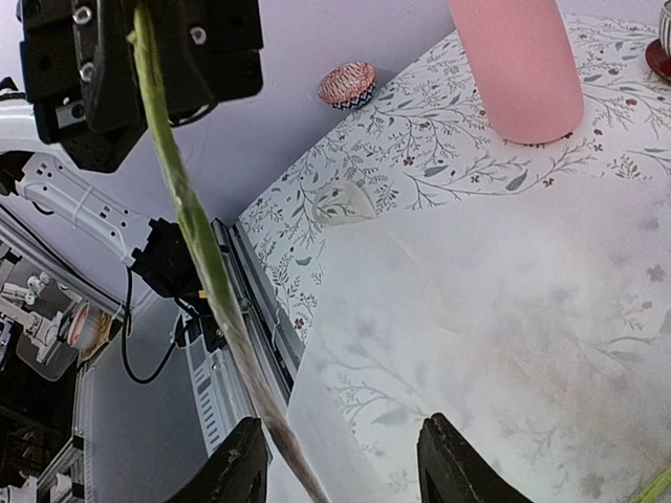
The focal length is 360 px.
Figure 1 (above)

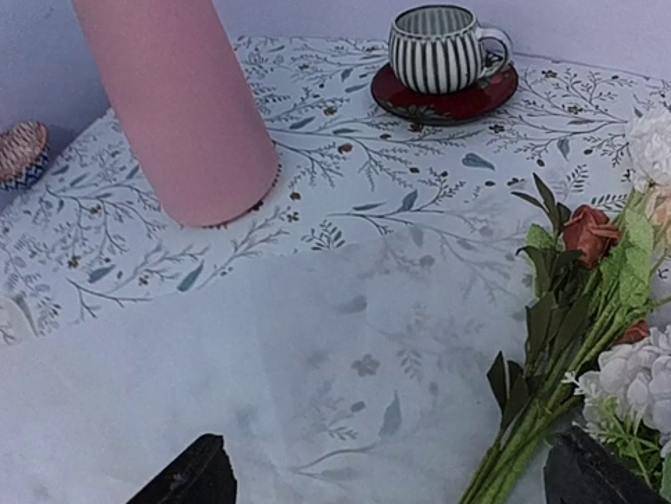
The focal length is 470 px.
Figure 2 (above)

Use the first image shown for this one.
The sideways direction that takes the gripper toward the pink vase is right.
